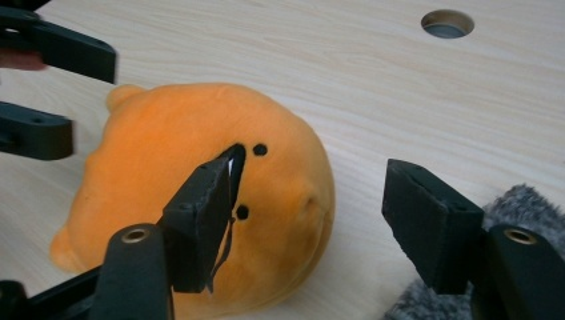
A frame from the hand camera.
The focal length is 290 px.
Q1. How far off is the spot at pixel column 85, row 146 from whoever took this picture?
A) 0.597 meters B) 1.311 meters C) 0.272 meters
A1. C) 0.272 meters

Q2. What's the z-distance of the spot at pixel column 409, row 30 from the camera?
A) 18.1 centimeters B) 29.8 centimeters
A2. B) 29.8 centimeters

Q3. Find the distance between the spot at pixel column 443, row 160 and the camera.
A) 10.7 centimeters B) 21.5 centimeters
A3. B) 21.5 centimeters

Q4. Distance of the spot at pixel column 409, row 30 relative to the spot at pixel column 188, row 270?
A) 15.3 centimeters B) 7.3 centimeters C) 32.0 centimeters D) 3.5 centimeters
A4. C) 32.0 centimeters

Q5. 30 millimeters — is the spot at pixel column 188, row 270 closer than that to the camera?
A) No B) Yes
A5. A) No

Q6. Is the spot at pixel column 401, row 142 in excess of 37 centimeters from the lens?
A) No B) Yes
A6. A) No

